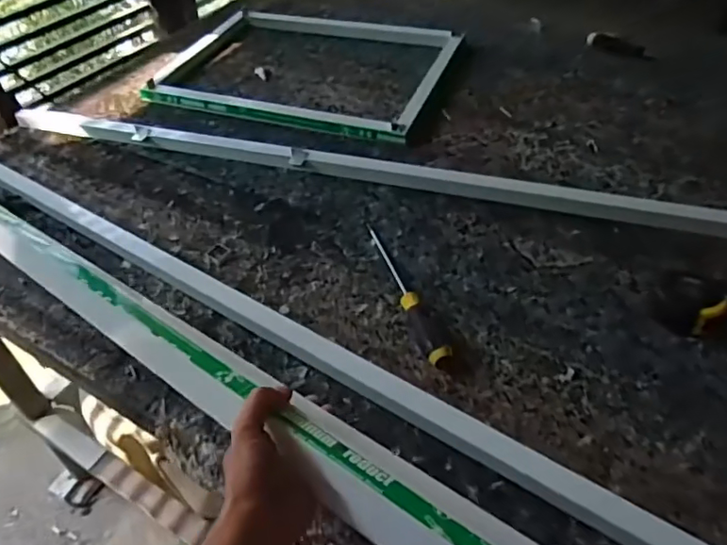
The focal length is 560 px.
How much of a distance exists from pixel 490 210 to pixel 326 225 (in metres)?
0.235

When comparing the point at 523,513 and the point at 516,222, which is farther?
the point at 516,222

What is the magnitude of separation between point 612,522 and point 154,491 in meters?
0.948

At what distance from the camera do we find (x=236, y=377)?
1.599ft

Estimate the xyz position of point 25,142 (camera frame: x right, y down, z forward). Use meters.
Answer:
(-0.629, -0.241, 0.974)

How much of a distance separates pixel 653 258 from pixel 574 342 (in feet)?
0.570

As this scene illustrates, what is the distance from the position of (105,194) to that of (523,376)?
676 mm

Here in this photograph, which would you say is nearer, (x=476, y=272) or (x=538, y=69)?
(x=476, y=272)

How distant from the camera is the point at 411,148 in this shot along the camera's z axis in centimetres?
91.9

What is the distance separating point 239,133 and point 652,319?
723mm

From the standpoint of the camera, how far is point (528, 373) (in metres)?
0.626

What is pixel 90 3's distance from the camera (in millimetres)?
2089

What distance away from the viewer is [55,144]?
0.967m

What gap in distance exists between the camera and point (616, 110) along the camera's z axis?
98.8 centimetres

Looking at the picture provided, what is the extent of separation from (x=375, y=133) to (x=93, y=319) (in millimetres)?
545

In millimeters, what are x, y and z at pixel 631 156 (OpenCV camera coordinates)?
(403, -177, 880)

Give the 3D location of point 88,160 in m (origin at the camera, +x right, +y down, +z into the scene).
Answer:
(-0.486, -0.197, 0.935)

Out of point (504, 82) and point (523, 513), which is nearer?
point (523, 513)

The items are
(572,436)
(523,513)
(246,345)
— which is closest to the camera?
(523,513)

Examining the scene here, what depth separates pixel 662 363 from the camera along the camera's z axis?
2.094ft

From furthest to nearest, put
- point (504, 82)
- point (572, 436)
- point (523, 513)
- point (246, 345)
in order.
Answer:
point (504, 82) > point (246, 345) > point (572, 436) > point (523, 513)

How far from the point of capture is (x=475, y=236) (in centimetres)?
78.1

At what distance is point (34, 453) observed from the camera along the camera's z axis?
5.084 ft
